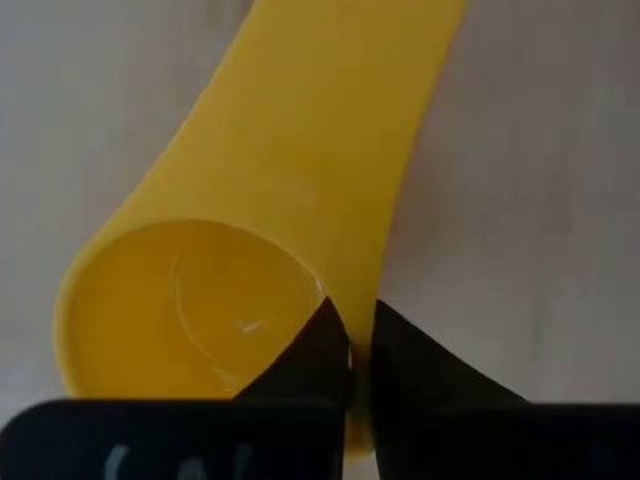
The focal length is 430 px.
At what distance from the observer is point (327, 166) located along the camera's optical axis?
0.321 ft

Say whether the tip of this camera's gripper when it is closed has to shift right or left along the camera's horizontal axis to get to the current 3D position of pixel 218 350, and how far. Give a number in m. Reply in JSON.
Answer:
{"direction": "left", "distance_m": 0.040}

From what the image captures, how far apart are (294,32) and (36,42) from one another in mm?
70

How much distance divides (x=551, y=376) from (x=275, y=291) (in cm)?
8.8

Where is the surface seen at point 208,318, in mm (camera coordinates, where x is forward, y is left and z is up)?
(124, 32, -22)

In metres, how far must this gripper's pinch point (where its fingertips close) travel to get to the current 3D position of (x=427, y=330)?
0.031

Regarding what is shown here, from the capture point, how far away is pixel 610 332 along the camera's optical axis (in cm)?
12.5

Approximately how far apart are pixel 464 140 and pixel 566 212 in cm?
3.4

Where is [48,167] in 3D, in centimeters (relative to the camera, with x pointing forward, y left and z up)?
(12.4, 7.9, 2.1)

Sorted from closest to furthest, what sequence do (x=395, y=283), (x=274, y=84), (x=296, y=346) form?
1. (x=296, y=346)
2. (x=274, y=84)
3. (x=395, y=283)

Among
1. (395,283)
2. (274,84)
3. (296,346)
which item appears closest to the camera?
(296,346)

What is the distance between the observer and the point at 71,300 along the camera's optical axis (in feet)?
0.319

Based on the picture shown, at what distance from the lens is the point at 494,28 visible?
0.103 metres

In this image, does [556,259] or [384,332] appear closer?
[384,332]

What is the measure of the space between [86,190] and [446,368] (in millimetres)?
111

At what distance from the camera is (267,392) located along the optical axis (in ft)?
0.197

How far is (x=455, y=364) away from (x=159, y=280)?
0.082 metres

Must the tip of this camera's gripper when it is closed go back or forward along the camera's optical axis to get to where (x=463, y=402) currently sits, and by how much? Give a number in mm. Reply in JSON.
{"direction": "back", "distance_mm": 51}

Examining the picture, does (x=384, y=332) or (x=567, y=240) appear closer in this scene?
(x=384, y=332)

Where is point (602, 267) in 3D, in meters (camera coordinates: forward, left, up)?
(0.119, -0.078, -0.008)

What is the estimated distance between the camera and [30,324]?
142mm

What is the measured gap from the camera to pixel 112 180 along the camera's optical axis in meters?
0.124

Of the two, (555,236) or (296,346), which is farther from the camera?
(555,236)

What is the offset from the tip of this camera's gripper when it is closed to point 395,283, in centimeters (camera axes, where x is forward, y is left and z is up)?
(1.6, -1.2, 0.7)

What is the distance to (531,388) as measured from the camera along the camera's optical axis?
5.23 inches

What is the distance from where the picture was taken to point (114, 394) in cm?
10.7

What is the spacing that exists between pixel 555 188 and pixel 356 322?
0.218ft
